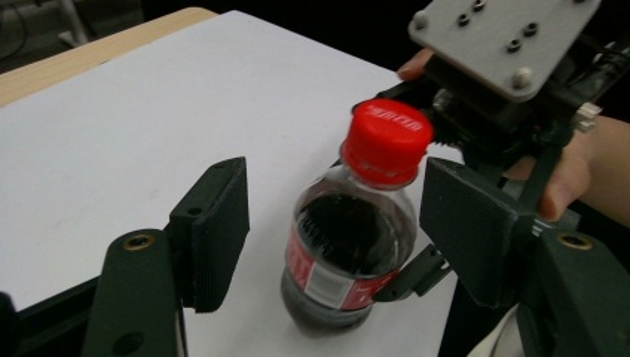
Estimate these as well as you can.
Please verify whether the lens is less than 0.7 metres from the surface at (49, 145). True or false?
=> true
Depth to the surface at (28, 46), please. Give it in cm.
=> 138.0 centimetres, roughly.
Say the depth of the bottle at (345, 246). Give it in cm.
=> 15.0 centimetres.
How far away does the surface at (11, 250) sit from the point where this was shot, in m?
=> It's 0.250 metres away.
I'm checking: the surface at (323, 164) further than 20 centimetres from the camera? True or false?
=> true
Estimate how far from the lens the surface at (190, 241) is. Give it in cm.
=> The surface at (190, 241) sits about 7.4 centimetres away.
